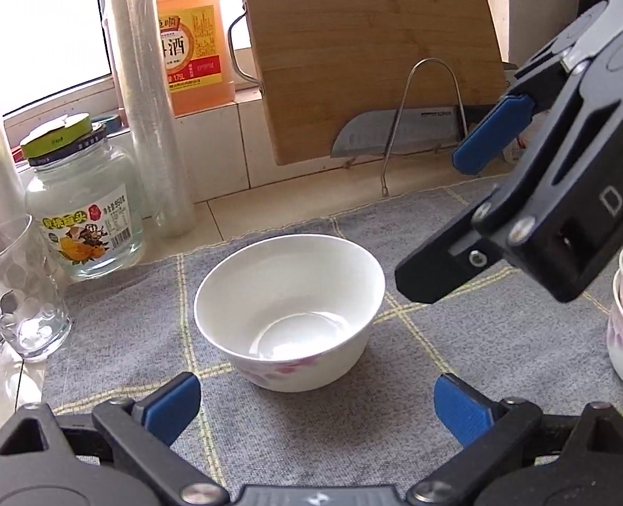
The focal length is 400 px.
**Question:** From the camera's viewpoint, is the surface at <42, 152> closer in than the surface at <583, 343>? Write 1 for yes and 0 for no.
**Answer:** 0

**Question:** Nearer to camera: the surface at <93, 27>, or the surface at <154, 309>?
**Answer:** The surface at <154, 309>, by the look of it.

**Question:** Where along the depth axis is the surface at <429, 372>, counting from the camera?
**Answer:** I'd estimate 22.8 cm.

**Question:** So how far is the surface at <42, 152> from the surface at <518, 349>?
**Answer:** Approximately 39.9 cm.

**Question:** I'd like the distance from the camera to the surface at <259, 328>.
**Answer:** Maybe 26.0 cm.

